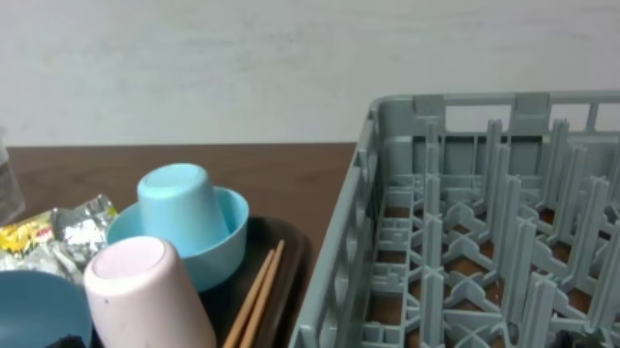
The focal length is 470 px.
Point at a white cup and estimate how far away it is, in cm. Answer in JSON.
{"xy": [151, 321], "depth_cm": 26.9}
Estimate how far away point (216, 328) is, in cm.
33.8
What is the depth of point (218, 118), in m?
0.64
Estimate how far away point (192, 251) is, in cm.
36.7
